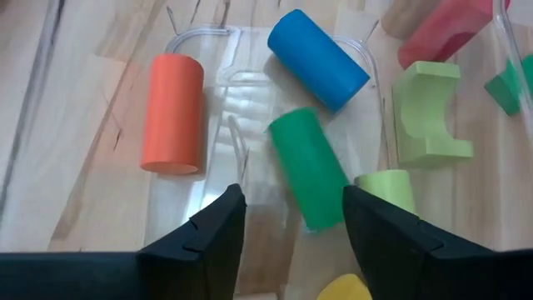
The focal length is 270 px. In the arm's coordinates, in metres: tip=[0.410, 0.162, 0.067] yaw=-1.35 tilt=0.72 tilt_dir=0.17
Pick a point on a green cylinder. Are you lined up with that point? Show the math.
Green cylinder: at (310, 167)
Spot straight below the gripper: (282, 218)
Error right in the image ≈ 0.012 m
Error up in the image ≈ 0.023 m
Image right, in the arm's axes = (cos(yaw), sin(yaw)) = (cos(-1.35), sin(-1.35)) = (0.219, -0.976)
Image up, in the arm's axes = (-sin(yaw), cos(yaw)) = (0.976, 0.219)
Move = error right * image right + error up * image up = 0.012 * (0.219, -0.976) + 0.023 * (0.976, 0.219) = (0.025, -0.007) m
Goal = tip + move = (0.410, 0.162) + (0.025, -0.007) = (0.435, 0.155) m
Length of the move = sqrt(0.025^2 + (-0.007)^2) = 0.026 m
Lined up (within 0.02 m)? 0.026 >= 0.02, so no
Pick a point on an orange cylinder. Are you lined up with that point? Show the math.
Orange cylinder: at (171, 112)
Spot straight below the gripper: (282, 218)
Error right in the image ≈ -0.059 m
Error up in the image ≈ 0.047 m
Image right, in the arm's axes = (cos(yaw), sin(yaw)) = (cos(-1.35), sin(-1.35)) = (0.219, -0.976)
Image up, in the arm's axes = (-sin(yaw), cos(yaw)) = (0.976, 0.219)
Move = error right * image right + error up * image up = -0.059 * (0.219, -0.976) + 0.047 * (0.976, 0.219) = (0.033, 0.068) m
Goal = tip + move = (0.410, 0.162) + (0.033, 0.068) = (0.443, 0.230) m
Length of the move = sqrt(0.033^2 + 0.068^2) = 0.076 m
Lined up (within 0.02 m)? 0.076 >= 0.02, so no
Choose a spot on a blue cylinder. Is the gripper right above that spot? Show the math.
Blue cylinder: at (317, 61)
Spot straight below the gripper: (282, 218)
Error right in the image ≈ 0.019 m
Error up in the image ≈ 0.084 m
Image right, in the arm's axes = (cos(yaw), sin(yaw)) = (cos(-1.35), sin(-1.35)) = (0.219, -0.976)
Image up, in the arm's axes = (-sin(yaw), cos(yaw)) = (0.976, 0.219)
Move = error right * image right + error up * image up = 0.019 * (0.219, -0.976) + 0.084 * (0.976, 0.219) = (0.086, 0.000) m
Goal = tip + move = (0.410, 0.162) + (0.086, 0.000) = (0.496, 0.162) m
Length of the move = sqrt(0.086^2 + 0.000^2) = 0.086 m
Lined up (within 0.02 m)? 0.086 >= 0.02, so no
